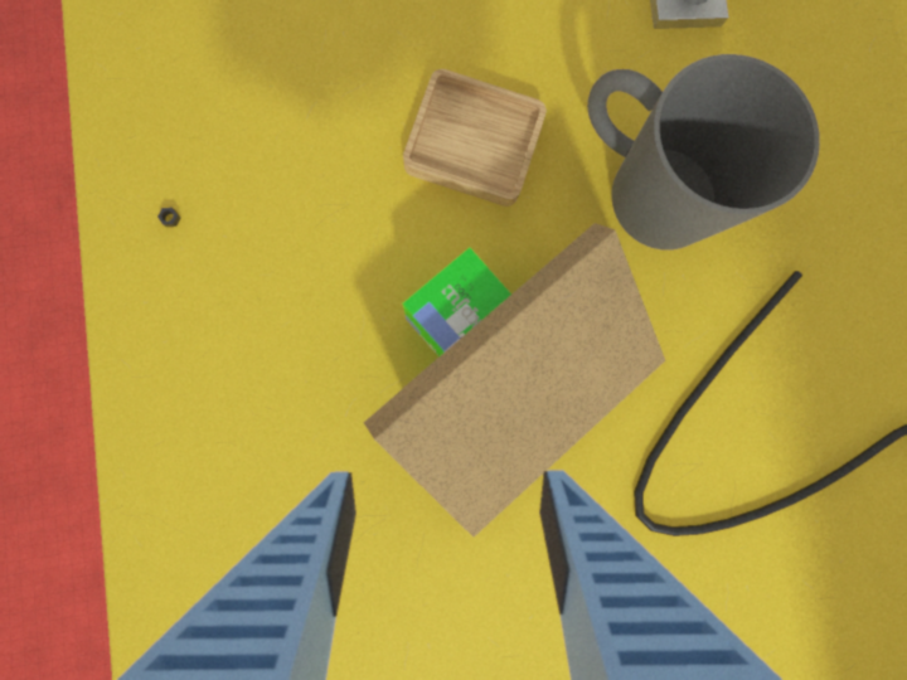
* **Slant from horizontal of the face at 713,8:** 1 degree
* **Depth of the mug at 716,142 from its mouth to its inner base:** 76 mm
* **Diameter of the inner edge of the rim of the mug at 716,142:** 72 mm
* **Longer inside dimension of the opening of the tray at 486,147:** 62 mm
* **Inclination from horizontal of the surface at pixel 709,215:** 86 degrees
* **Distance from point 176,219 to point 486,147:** 180 mm
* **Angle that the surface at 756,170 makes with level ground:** 85 degrees
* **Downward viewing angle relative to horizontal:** 82 degrees
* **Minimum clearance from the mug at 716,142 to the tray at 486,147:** 26 mm
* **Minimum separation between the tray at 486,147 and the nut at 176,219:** 129 mm
